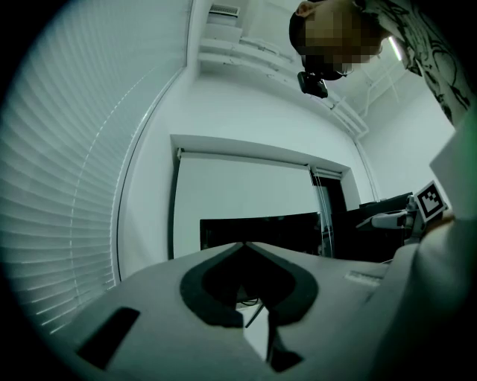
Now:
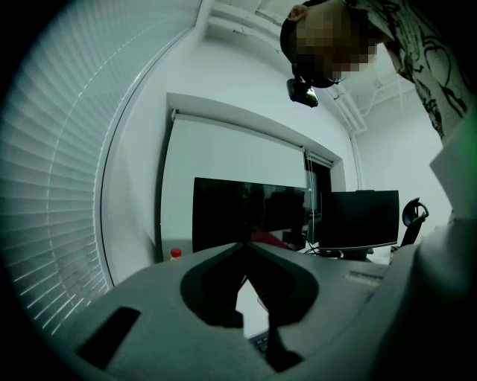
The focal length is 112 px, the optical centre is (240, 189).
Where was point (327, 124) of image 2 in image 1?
[329, 136]
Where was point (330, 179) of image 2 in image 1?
[342, 190]
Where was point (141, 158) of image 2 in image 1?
[152, 199]
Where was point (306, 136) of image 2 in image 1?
[309, 154]
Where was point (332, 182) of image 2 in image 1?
[345, 193]
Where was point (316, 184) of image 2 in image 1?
[328, 197]
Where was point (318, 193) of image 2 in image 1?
[331, 207]
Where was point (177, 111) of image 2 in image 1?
[182, 150]
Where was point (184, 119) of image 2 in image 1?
[189, 157]
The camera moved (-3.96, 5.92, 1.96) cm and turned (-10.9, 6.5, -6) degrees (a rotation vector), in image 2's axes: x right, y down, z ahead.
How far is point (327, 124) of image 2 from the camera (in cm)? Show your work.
Match in image 1: (329, 136)
Lens distortion: too large to triangulate
Depth ≈ 125.0 cm
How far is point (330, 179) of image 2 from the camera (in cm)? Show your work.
Match in image 1: (342, 190)
Lens distortion: too large to triangulate
Depth ≈ 150.7 cm
